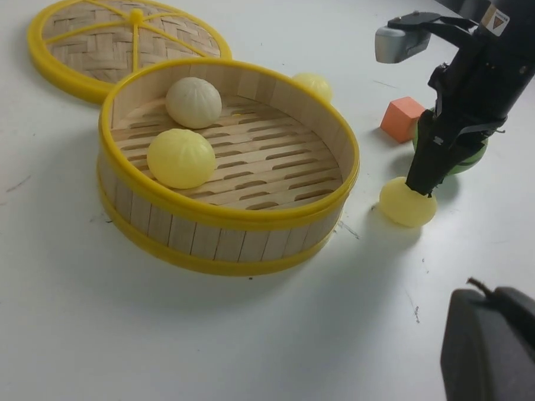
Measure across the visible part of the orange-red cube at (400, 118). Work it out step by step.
Physical size ≈ 5.2 cm
Edge pixels: (392, 138), (410, 98)
Apparent size = √((410 - 392)² + (138 - 98)²) = 44 px
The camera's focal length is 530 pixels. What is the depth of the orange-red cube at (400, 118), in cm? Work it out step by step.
Distance = focal length · physical size / apparent size = 530 · 5.2 / 44 = 62.6 cm
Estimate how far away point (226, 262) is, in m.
0.414
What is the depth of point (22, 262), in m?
0.392
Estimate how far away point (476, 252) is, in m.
0.528
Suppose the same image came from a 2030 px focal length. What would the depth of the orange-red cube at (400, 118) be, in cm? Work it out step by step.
Distance = focal length · physical size / apparent size = 2030 · 5.2 / 44 = 239.9 cm
